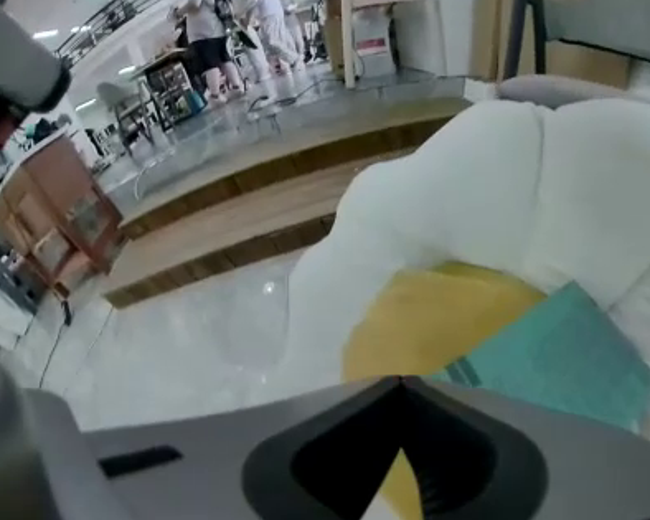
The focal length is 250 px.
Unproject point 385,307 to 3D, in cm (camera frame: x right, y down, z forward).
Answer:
(8.4, 6.9, 34.3)

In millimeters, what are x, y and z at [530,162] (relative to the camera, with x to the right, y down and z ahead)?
(276, -140, 249)

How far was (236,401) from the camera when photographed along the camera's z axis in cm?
57.8

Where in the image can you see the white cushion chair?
(640, 215)

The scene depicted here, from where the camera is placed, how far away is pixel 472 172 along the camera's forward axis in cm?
31.0

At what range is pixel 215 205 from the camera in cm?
112.2

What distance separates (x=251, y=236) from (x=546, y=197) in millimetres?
813

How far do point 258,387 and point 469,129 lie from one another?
0.699 meters

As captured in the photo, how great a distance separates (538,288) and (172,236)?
128.2cm

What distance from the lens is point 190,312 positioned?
2.854ft

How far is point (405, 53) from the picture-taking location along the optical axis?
1545 mm

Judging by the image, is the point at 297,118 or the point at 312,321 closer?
the point at 312,321

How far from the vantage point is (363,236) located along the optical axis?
42.1 cm

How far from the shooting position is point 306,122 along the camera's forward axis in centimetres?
121.3

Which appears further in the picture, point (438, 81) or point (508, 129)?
point (438, 81)

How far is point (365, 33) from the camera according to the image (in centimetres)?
126.3

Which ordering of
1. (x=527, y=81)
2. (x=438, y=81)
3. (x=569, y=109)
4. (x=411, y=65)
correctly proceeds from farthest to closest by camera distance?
(x=411, y=65)
(x=438, y=81)
(x=527, y=81)
(x=569, y=109)

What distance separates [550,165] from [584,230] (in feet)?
0.332
